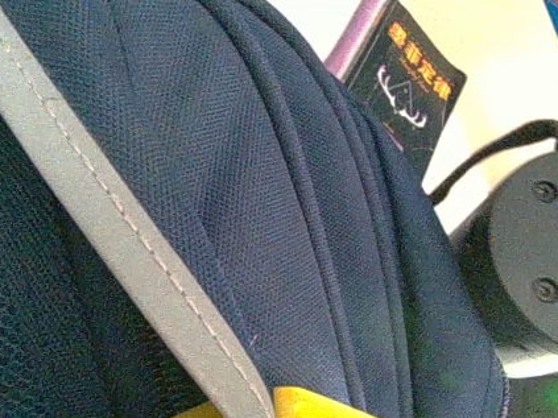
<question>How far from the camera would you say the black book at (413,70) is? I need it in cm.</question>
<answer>It's about 63.6cm away.</answer>
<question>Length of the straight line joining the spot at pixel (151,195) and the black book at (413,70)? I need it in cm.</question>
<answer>Close to 61.4cm.</answer>
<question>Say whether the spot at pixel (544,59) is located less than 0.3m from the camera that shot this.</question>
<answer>No</answer>
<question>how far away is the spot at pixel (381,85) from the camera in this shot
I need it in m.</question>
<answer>The depth is 0.594m.</answer>
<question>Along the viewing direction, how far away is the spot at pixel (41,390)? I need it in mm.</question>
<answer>Maybe 81mm.</answer>
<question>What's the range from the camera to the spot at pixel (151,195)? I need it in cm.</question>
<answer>The camera is 7.3cm from the spot at pixel (151,195).</answer>
